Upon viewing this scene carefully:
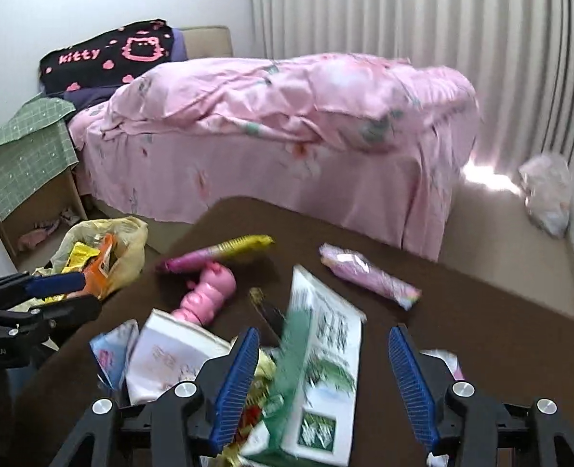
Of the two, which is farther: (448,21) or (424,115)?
(448,21)

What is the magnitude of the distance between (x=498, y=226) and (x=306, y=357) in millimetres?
1526

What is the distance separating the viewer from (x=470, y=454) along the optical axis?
0.137 ft

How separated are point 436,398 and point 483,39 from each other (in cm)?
221.9

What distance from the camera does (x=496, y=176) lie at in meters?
1.714

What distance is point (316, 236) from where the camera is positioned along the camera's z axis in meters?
0.386

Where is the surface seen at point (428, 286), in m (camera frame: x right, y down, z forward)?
(0.162, 0.060, 0.313)

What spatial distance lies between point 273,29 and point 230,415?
290.5 centimetres

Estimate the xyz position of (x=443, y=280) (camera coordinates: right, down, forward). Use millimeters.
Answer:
(186, 54, 319)

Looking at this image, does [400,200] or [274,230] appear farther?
[400,200]

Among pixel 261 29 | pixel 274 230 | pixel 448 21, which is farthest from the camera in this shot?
pixel 261 29

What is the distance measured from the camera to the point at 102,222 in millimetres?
461

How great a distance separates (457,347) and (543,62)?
82.07 inches

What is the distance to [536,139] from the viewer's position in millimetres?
1399

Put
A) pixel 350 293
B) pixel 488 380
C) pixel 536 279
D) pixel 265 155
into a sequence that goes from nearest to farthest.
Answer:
pixel 488 380, pixel 350 293, pixel 265 155, pixel 536 279

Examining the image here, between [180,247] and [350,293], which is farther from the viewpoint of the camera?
[180,247]

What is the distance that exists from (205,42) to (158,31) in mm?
448

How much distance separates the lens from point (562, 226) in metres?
1.099

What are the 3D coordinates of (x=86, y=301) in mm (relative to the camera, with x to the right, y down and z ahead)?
(-134, 41, 161)

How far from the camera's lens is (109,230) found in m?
0.452

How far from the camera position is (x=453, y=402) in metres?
0.061

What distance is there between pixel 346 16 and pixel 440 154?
2.059 meters

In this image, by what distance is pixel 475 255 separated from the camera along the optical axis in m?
1.104
